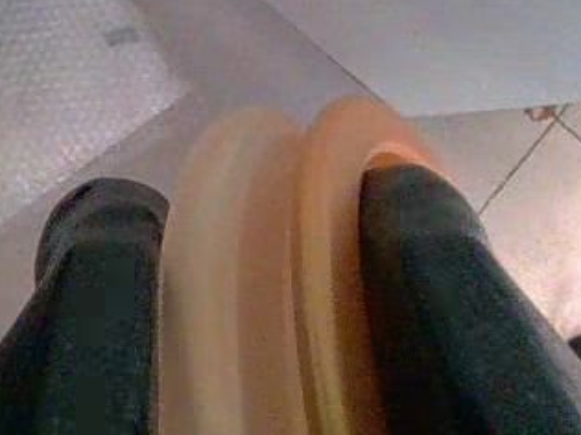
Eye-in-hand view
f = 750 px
Input: am i right that the point at column 117, row 91 is further from camera than the point at column 423, row 257
True or false?
Output: True.
Input: am i right that the point at column 323, row 58 is further from camera than the point at column 314, row 187
True or false?
Output: True.
Input: am i right that the orange-and-cream round container at column 296, row 338 is further from camera than the point at column 316, row 24
True or false?
Output: False.
Input: More than 4 centimetres between the camera and the point at column 355, row 176? True or false?
Output: True.
Input: how far away is the point at column 458, row 251 from the camera in this shot
A rough figure will do. Say it as you would aloud.
Output: Seven centimetres.
